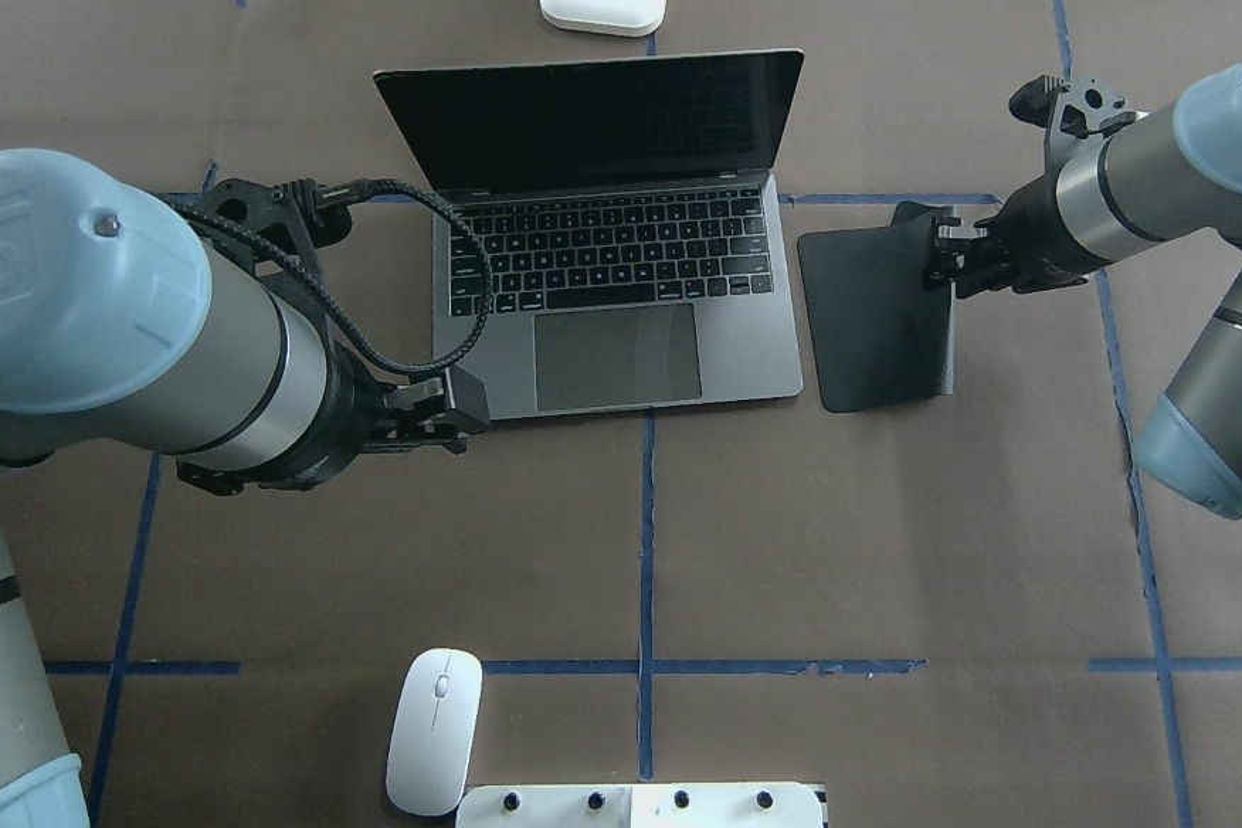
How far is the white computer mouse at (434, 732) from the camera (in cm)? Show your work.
Physical span ≈ 5.6 cm
Edges: (396, 727), (473, 737)
Span in pixels = √((473 − 396)² + (737 − 727)²) = 78 px
Focal length ≈ 990 px
Depth = focal length × physical span ÷ span in pixels = 990 × 5.6 ÷ 78 = 71.1 cm
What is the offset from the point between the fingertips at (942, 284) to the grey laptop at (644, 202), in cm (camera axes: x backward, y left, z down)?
-6.4, 25.0, -7.6
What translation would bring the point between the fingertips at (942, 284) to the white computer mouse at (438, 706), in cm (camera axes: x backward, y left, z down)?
10.7, 39.4, 31.0
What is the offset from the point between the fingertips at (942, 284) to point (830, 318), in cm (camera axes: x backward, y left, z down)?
-3.0, 8.8, 2.8
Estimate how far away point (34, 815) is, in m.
0.317
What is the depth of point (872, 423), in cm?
82.6
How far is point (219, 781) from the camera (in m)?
0.726
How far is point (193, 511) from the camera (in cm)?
79.4
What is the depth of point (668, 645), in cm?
76.2
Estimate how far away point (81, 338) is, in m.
0.277
